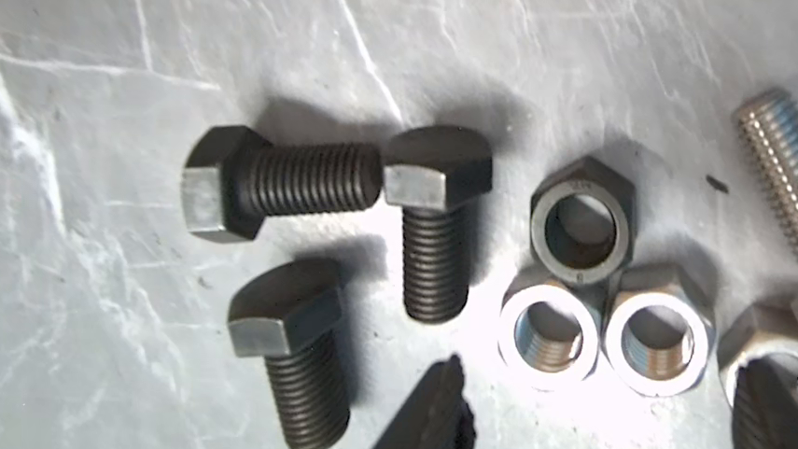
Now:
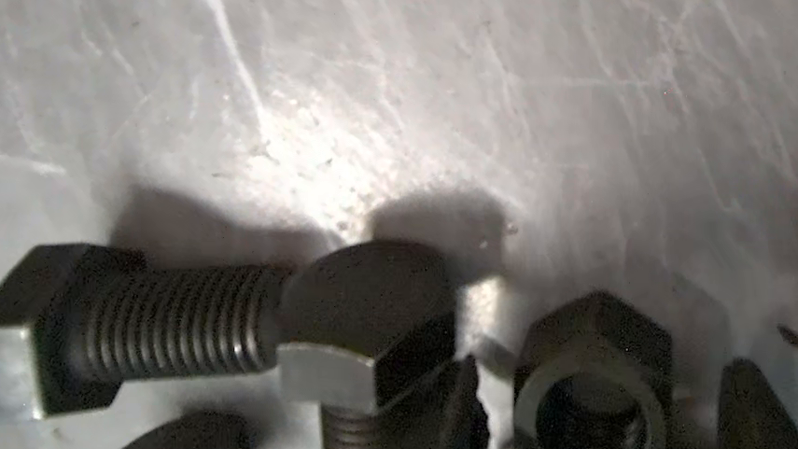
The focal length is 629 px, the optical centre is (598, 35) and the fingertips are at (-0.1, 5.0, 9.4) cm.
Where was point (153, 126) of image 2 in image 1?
[284, 54]
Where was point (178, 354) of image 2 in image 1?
[311, 194]
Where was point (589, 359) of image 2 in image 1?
[578, 188]
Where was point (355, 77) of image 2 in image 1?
[424, 16]
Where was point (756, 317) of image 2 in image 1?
[691, 171]
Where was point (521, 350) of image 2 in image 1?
[533, 195]
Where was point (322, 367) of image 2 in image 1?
[412, 180]
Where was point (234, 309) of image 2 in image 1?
[346, 164]
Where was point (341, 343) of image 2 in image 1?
[424, 164]
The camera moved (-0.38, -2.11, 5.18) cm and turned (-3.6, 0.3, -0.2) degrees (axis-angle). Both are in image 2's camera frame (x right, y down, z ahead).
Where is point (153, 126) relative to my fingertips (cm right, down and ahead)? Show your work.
Match in image 1: (284, 54)
Lens distortion: small
Without the rotation = (284, 54) rotated by (3.6, -0.3, 0.2) degrees = (280, 13)
Disparity in x = 280 - 153 = 127 px
Pixels from centre = 280 - 598 = -318 px
Depth = (focal length · move right - pixels from centre · move ahead) / disparity = (629 · (-0.38) - (-318) · 5.18) / 127 = (-239.02 - (-1647.24)) / 127 = 1408.22 / 127 = 11.1 cm
Right of the camera = (x - centre x) · depth / focal length = (153 - 598) · 11.1 / 629 = -7.9 cm
Down from the camera = (y - centre y) · depth / focal length = (126 - 35) · 11.1 / 629 = 1.6 cm
Offset = (right, down, depth) - fingertips = (-7.9, 1.6, 11.1) - (-0.1, 5.0, 9.4) = (-7.8, -3.4, 1.7) cm
Would the fingertips close on that exact spot? no
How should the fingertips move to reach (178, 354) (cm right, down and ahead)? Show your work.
Match in image 1: (311, 194)
Lens distortion: small
Without the rotation = (311, 194) rotated by (3.6, -0.3, 0.2) degrees = (310, 152)
Disparity in y = 152 - 354 = -202 px
Pixels from centre = 152 - 35 = 117 px
Depth = (focal length · move down - pixels from centre · move ahead) / disparity = (629 · (-2.11) - 117 · 5.18) / (-202) = (-1327.19 - 606.06) / (-202) = -1933.25 / (-202) = 9.6 cm
Right of the camera ≈ -6.4 cm
Down from the camera ≈ 4.6 cm
Offset = (right, down, depth) - fingertips = (-6.4, 4.6, 9.6) - (-0.1, 5.0, 9.4) = (-6.3, -0.4, 0.2) cm
Would the fingertips close on that exact spot? no
